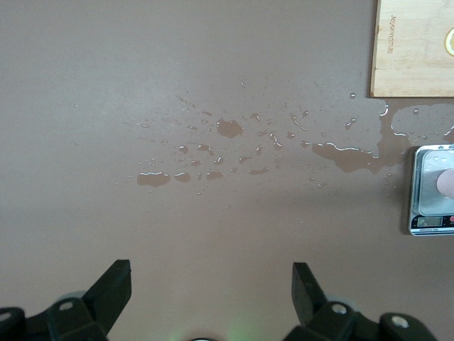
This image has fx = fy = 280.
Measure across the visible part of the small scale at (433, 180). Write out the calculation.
Actual span ≈ 20.3 cm
Opposite edges: (431, 145), (431, 235)
Span in the image = 235 - 145 = 90 px
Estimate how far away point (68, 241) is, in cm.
62.8
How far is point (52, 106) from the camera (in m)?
0.57
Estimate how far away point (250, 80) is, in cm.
56.7
